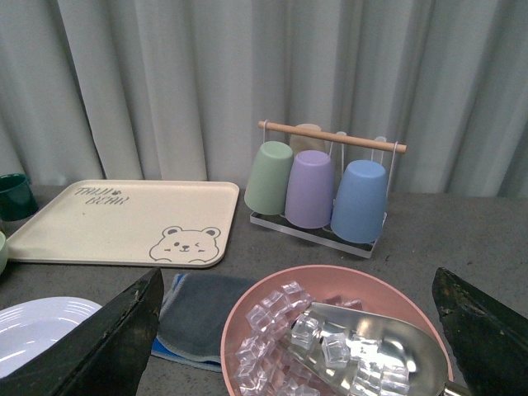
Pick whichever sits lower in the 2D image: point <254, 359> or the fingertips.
Point <254, 359> is lower in the 2D image.
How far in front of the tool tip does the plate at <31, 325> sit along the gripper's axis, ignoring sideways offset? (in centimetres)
Approximately 19.6 centimetres.
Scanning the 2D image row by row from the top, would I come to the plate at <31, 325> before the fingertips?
No.
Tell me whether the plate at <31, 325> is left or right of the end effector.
I'm going with left.
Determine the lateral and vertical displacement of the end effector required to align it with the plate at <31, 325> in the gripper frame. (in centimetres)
The gripper should go 29.8 centimetres to the left and 26.6 centimetres down.
